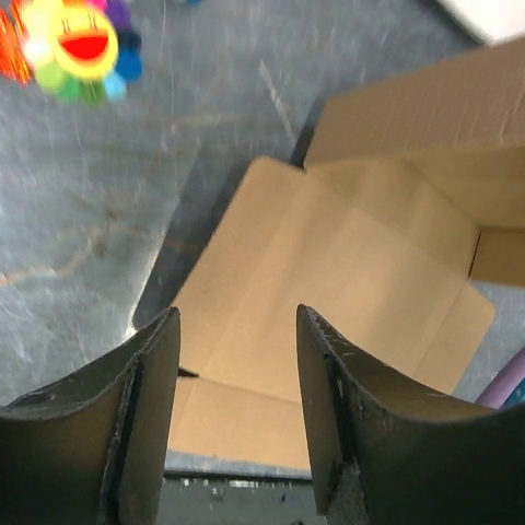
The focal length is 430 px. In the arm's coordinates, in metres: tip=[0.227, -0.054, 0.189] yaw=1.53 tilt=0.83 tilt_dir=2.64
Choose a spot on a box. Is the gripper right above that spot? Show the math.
Box: pixel (444, 175)
Spot straight below the gripper: (129, 254)
Gap right in the picture ≈ 0.260 m
Gap up in the picture ≈ 0.060 m
Picture right, in the arm's axes = (cos(yaw), sin(yaw)) = (cos(1.53), sin(1.53)) = (0.041, 0.999)
Picture up, in the arm's axes = (-sin(yaw), cos(yaw)) = (-0.999, 0.041)
Move = gap right * picture right + gap up * picture up = 0.260 * (0.041, 0.999) + 0.060 * (-0.999, 0.041) = (-0.049, 0.262) m
Target = tip + move = (0.227, -0.054) + (-0.049, 0.262) = (0.178, 0.208) m
Length of the move = sqrt((-0.049)^2 + 0.262^2) = 0.267 m
Lined up (within 0.02 m)? 0.267 >= 0.02, so no
